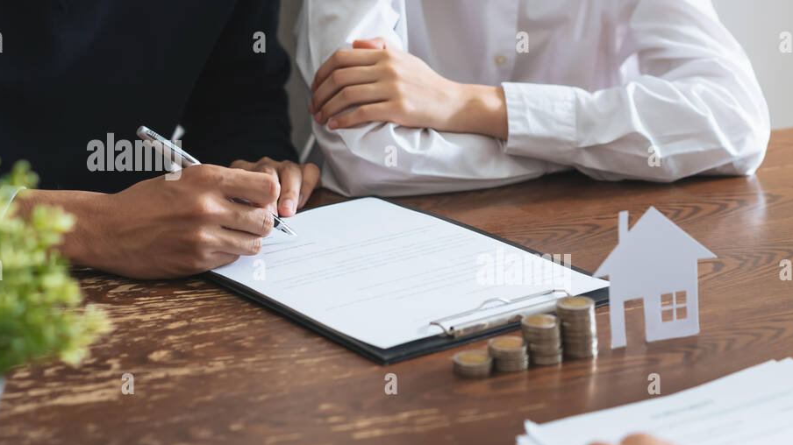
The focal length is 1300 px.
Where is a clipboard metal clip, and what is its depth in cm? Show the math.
Location: (496, 315)
Edge pixels: (431, 325), (570, 294)
Apparent size = sqrt((570 - 431)^2 + (325 - 294)^2) = 142 px
True size: about 9.5 cm
Distance = focal length * true size / apparent size = 1300 * 9.5 / 142 = 87.0 cm
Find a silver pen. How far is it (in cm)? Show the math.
Location: (189, 162)
Edge pixels: (137, 128), (296, 235)
Apparent size = sqrt((296 - 137)^2 + (235 - 128)^2) = 192 px
True size: about 14.8 cm
Distance = focal length * true size / apparent size = 1300 * 14.8 / 192 = 100.2 cm
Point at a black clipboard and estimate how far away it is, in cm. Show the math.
Location: (409, 346)
Edge pixels: (207, 278), (607, 299)
Apparent size = sqrt((607 - 207)^2 + (299 - 278)^2) = 401 px
True size: about 26.0 cm
Distance = focal length * true size / apparent size = 1300 * 26.0 / 401 = 84.3 cm
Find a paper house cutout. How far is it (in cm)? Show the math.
Location: (653, 277)
Edge pixels: (652, 206), (656, 341)
Apparent size = sqrt((656 - 652)^2 + (341 - 206)^2) = 135 px
True size: about 8.8 cm
Distance = focal length * true size / apparent size = 1300 * 8.8 / 135 = 84.7 cm
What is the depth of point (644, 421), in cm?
74.5
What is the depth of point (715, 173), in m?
1.233
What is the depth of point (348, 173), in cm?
116.9
